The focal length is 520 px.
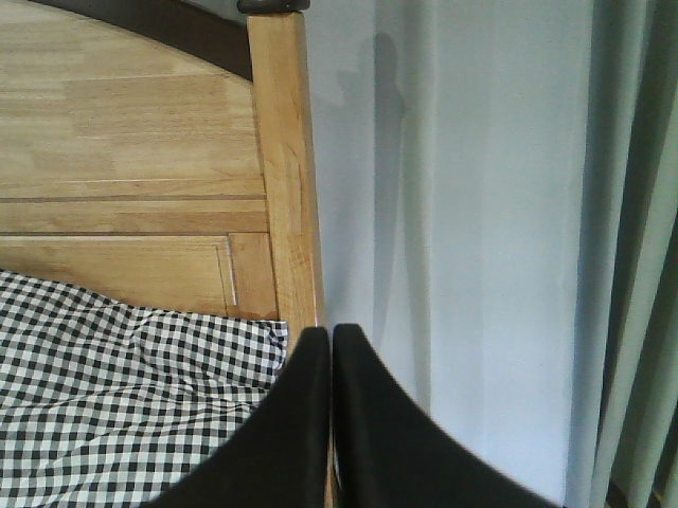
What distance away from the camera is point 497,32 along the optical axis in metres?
0.721

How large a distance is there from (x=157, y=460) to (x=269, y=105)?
0.441 meters

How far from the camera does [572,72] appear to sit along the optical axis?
0.718m

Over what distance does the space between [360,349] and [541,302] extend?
30.62 inches

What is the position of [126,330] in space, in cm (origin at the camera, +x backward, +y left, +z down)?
(-76.7, 29.3, 14.4)

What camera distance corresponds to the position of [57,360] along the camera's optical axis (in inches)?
27.30

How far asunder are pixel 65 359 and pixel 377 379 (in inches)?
28.20

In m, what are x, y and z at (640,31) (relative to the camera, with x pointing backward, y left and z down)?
(-0.737, -0.432, -0.279)

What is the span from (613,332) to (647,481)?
0.344 metres

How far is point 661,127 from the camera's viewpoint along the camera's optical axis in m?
0.793

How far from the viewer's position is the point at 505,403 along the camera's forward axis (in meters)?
0.860

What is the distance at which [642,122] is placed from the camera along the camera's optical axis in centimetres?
82.5

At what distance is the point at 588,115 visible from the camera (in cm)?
74.2

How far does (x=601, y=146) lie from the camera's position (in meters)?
0.811

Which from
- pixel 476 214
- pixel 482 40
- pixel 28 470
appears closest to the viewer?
pixel 28 470

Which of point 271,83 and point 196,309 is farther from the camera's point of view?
point 196,309

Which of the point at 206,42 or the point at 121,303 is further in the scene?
the point at 121,303

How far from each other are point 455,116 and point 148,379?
0.554 metres

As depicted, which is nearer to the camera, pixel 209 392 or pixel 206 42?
pixel 206 42

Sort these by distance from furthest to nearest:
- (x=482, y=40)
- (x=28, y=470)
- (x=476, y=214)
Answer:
(x=476, y=214) → (x=482, y=40) → (x=28, y=470)

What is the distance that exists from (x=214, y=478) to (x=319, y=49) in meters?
0.775

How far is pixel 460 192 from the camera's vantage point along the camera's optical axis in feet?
2.524

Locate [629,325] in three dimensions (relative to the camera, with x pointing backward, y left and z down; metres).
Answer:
(-0.898, -0.508, 0.159)
